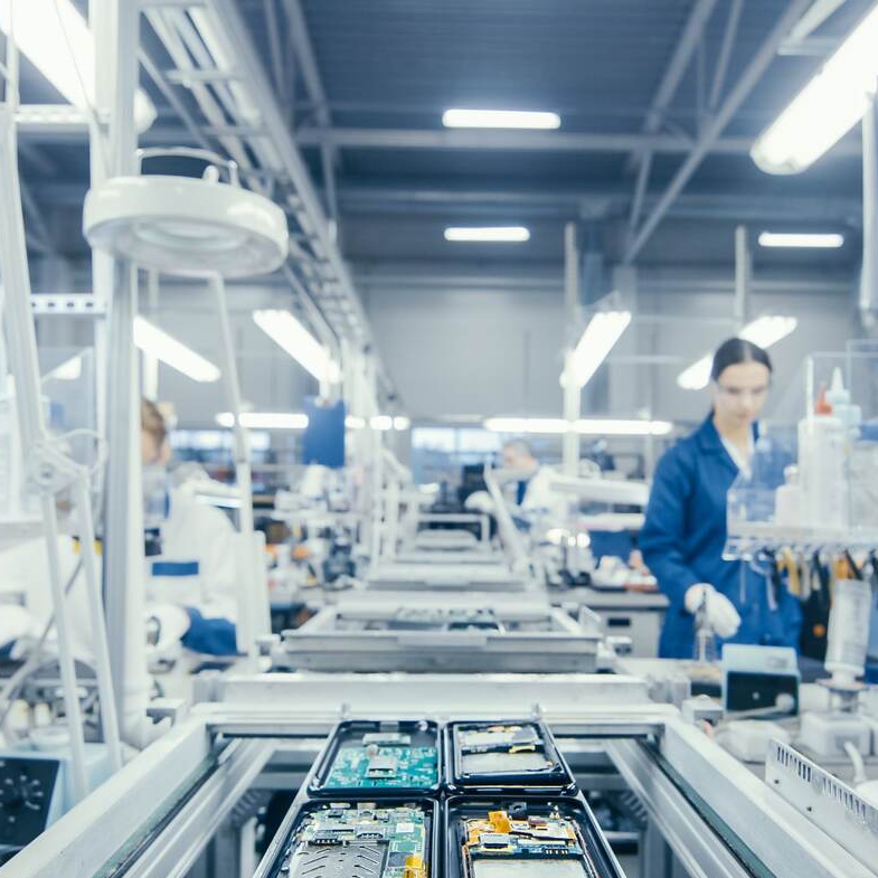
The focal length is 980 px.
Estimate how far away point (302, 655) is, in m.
1.574
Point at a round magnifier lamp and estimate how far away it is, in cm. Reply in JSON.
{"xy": [187, 222], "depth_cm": 102.5}
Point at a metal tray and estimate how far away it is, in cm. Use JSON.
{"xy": [442, 642], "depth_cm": 155.2}
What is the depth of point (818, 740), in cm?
130.8
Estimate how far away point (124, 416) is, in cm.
128.2
